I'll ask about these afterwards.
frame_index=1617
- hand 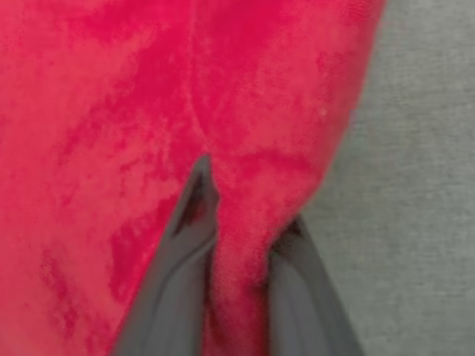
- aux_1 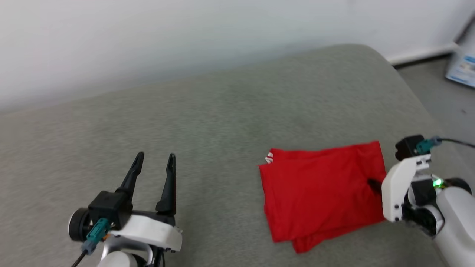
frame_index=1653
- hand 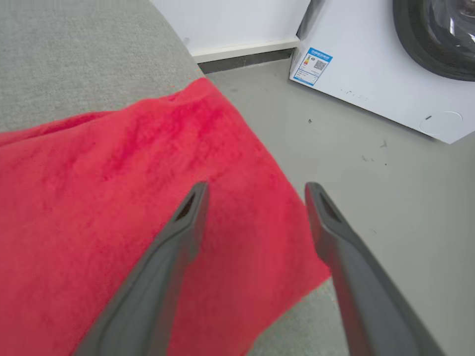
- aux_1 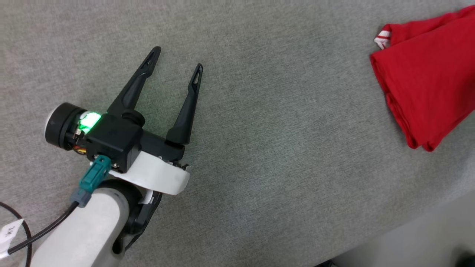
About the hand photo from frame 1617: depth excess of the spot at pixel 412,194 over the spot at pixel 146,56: 2 cm
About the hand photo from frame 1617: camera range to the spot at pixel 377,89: 15 cm
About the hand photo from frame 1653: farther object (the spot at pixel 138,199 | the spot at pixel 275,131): the spot at pixel 275,131
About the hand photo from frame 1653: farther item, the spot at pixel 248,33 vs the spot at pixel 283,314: the spot at pixel 248,33
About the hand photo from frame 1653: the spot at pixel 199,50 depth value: 64 cm
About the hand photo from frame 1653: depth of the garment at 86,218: 11 cm
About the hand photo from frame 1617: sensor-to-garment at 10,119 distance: 14 cm
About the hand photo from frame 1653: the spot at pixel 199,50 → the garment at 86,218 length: 63 cm
